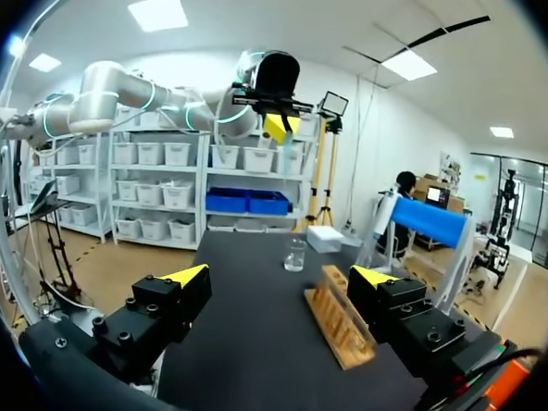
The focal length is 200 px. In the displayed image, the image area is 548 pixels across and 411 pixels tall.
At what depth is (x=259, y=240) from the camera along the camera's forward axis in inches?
31.15

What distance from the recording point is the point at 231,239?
2.519 feet

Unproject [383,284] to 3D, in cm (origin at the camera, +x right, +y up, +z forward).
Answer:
(4.6, -3.4, 6.9)

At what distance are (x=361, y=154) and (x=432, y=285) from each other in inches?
82.51

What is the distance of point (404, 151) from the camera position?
278.6 centimetres

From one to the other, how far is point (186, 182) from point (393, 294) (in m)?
2.087

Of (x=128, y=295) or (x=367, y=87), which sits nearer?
(x=128, y=295)

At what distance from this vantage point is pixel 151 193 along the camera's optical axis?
1712 millimetres

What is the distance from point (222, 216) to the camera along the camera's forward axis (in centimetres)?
219.1

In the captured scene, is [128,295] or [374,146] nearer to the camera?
[128,295]

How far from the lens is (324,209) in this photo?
220.7 cm

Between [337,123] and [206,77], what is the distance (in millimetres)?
1774

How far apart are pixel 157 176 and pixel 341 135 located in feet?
8.243

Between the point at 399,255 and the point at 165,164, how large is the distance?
8.636ft

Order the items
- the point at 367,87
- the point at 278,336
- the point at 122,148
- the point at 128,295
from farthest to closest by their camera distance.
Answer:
the point at 367,87
the point at 122,148
the point at 128,295
the point at 278,336

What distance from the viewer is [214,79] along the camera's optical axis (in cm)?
207.7

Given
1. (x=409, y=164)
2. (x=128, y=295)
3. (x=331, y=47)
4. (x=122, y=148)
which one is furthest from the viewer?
(x=409, y=164)

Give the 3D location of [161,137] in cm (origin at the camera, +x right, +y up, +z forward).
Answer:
(-142.5, 84.1, 206.1)

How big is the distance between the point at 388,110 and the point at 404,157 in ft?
2.906

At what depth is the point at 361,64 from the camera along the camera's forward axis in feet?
6.513

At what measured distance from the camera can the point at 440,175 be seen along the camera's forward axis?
3.057 meters

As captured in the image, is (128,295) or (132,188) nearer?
(128,295)

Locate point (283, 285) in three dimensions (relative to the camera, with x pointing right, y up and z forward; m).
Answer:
(0.025, -0.217, 0.498)
